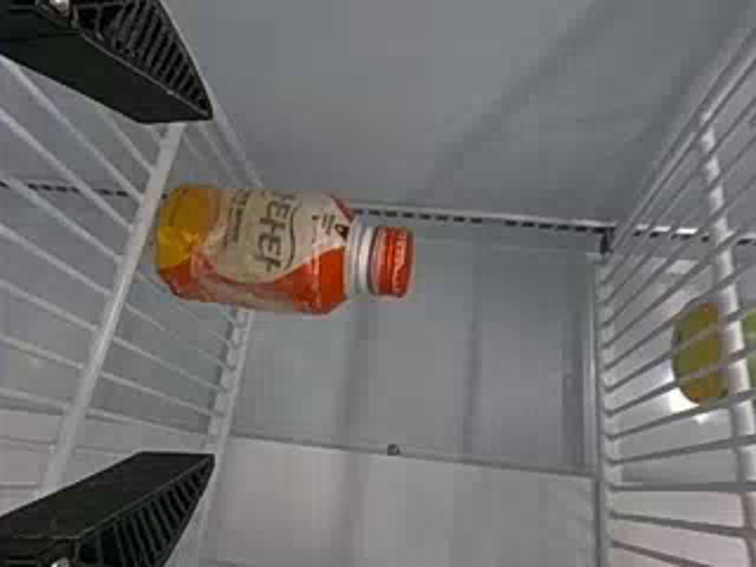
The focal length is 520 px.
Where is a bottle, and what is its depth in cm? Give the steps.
Position in the image: (265, 251)
Opposite edges: (158, 242), (412, 261)
Apparent size = √((412 - 158)² + (261 - 242)²) = 255 px
Physical size ≈ 12.7 cm
Distance from the camera = focal length · physical size / apparent size = 520 · 12.7 / 255 = 25.9 cm
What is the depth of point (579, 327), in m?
0.418
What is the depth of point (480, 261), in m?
0.438
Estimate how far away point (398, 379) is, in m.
0.409
